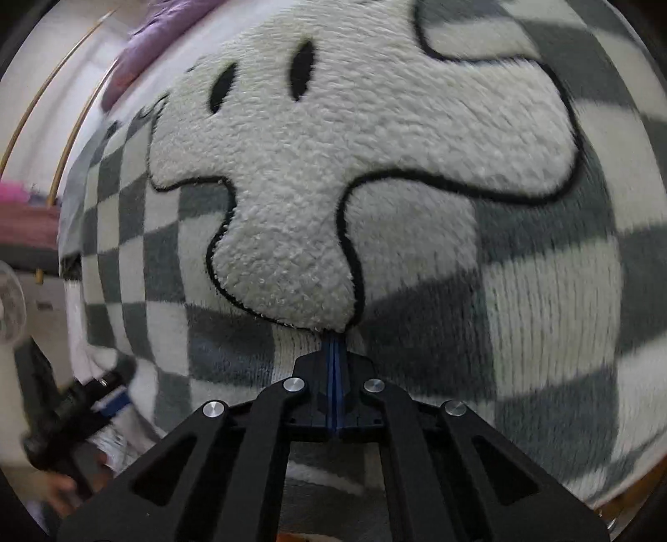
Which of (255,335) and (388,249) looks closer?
(388,249)

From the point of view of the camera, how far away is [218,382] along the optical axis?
117mm

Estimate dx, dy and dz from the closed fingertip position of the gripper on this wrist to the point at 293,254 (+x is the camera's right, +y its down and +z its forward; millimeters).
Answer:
(-16, -43, -37)

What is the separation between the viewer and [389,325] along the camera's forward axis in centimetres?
9.1

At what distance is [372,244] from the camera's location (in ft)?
0.285

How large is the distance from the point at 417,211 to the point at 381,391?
5.7 centimetres

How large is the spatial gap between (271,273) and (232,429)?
0.192 feet

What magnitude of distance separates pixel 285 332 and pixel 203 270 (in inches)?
1.99

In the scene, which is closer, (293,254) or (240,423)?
(240,423)

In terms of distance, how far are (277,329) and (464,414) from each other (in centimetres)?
7.8

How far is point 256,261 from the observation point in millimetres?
98

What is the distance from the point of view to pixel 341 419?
63 millimetres

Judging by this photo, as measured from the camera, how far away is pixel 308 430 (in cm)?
6.2

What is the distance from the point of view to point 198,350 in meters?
0.121

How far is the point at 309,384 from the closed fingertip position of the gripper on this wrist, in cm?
5.1

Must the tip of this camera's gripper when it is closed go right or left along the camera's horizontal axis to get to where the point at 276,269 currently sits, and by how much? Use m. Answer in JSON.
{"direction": "left", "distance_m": 0.023}

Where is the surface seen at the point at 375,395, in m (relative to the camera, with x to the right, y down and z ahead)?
(0.012, 0.037, 0.069)

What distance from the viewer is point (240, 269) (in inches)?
3.99

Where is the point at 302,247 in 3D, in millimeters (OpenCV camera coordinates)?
(-12, -9, 90)

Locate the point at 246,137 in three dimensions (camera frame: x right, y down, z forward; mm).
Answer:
(-38, -58, 96)

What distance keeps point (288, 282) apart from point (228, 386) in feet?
0.226

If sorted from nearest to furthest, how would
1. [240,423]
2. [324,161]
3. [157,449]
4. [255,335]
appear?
[157,449], [240,423], [324,161], [255,335]

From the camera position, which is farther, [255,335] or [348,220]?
[255,335]

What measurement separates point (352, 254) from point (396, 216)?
19mm

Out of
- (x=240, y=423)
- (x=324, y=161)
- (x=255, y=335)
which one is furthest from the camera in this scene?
(x=255, y=335)

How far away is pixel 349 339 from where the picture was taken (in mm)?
99
